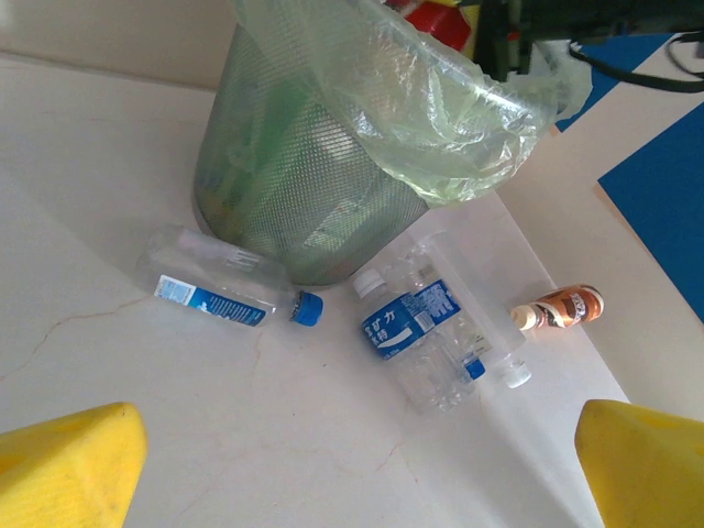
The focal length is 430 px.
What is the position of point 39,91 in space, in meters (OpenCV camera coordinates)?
(-0.313, -0.171, 0.427)

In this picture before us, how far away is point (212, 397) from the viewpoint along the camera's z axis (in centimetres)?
35.1

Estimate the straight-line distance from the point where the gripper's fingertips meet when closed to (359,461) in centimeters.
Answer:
32.5

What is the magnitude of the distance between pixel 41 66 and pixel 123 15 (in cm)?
10.1

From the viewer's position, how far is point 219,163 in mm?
376

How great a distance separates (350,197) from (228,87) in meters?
0.131

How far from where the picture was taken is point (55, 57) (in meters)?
0.472

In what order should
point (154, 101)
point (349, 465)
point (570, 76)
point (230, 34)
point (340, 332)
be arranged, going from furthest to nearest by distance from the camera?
point (230, 34)
point (154, 101)
point (340, 332)
point (349, 465)
point (570, 76)

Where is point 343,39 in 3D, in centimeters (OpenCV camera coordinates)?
(-0.5, -12.0, 22.9)

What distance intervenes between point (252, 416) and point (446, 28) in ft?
1.139

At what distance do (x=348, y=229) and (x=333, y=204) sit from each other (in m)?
0.035

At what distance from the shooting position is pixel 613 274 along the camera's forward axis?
28.88 inches

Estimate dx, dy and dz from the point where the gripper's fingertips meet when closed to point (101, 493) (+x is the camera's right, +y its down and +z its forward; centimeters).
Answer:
(-4.9, 0.8, -1.3)

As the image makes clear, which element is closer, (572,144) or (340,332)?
(340,332)

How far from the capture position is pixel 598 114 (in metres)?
0.735

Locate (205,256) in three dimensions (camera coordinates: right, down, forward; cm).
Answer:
(-12.3, -0.5, 36.2)

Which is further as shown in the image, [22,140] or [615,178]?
[615,178]

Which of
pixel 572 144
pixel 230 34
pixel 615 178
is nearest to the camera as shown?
pixel 230 34

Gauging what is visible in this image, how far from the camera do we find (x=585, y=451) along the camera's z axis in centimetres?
9.0

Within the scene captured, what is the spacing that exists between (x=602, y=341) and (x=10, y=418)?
32.18 inches

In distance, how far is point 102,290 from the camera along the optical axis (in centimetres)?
35.3

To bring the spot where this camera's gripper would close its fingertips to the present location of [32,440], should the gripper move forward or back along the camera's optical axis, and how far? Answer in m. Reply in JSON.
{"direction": "back", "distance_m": 0.019}

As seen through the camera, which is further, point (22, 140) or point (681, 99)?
point (681, 99)

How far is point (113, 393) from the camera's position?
1.041ft

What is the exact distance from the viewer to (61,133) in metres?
0.414

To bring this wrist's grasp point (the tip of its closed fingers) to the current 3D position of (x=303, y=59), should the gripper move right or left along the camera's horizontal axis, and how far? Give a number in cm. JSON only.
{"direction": "left", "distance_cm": 3.1}

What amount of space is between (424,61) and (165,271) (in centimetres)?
24.6
